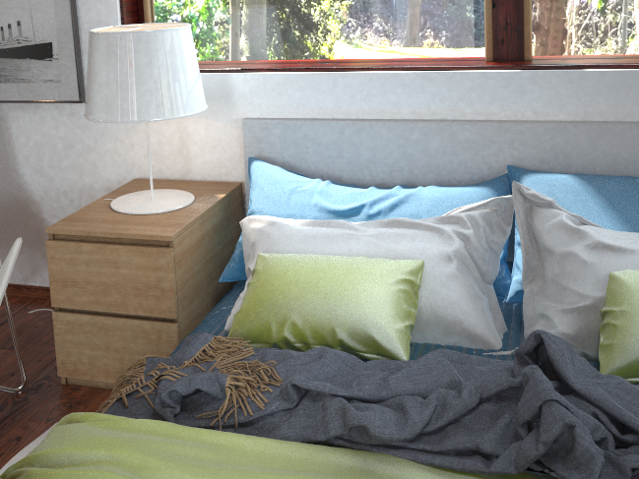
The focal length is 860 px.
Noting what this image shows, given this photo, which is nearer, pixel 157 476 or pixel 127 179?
pixel 157 476

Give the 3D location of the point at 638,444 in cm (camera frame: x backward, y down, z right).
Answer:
(-166, 35, 56)

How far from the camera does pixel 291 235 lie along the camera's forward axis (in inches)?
99.2

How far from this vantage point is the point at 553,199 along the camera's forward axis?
102 inches

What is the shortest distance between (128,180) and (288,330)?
4.14ft

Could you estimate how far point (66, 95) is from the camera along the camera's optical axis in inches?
124

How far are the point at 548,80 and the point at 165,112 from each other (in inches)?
47.2

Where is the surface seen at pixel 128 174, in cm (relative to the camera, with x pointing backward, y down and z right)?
(-321, -24, -72)

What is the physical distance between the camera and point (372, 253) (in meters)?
2.40

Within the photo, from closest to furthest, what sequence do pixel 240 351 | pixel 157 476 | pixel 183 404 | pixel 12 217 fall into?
pixel 157 476, pixel 183 404, pixel 240 351, pixel 12 217

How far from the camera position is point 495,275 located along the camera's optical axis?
8.11ft

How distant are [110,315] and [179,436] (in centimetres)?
98

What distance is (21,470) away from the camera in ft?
5.47

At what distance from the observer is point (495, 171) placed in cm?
281

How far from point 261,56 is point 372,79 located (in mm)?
464

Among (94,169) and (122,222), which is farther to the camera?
(94,169)

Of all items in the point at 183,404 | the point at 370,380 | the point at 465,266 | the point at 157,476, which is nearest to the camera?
the point at 157,476

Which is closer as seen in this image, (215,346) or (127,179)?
(215,346)

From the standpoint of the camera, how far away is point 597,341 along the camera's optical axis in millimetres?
2180

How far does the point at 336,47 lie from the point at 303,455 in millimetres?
1663

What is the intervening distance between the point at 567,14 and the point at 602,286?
101 centimetres

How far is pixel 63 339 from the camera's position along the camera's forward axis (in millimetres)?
2728

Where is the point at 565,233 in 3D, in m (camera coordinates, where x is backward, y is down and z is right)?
(-2.32, -0.02, 0.63)
